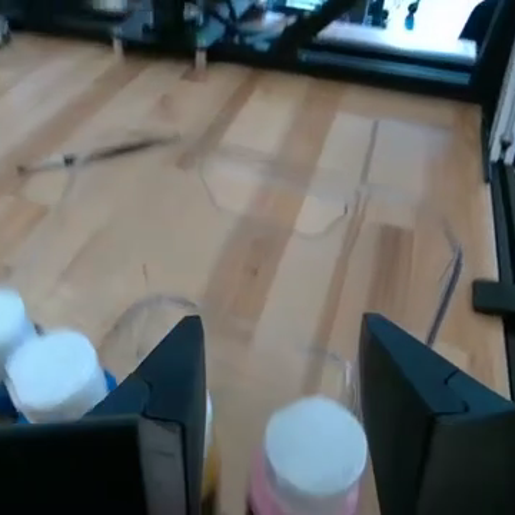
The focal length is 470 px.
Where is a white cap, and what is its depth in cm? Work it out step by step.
Pixel: (56, 379)
Endpoints: (10, 394), (97, 363)
Apparent size = √((97 − 10)² + (394 − 363)²) = 92 px
Physical size ≈ 2.5 cm
Distance from the camera = focal length × physical size ÷ apparent size = 470 × 2.5 ÷ 92 = 12.8 cm
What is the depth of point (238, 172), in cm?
39.5
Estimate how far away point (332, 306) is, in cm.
29.4
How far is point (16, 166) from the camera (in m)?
0.391
